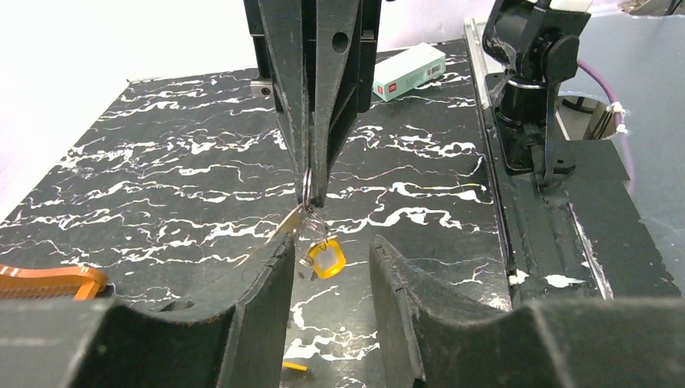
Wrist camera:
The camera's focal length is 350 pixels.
| sensor-to-point (208, 339) distance (centimeters) | 5.0 |
| depth reading for point (668, 228) (centimeters) | 31.5 |
| front-most of point (215, 250), point (674, 238) | point (674, 238) |
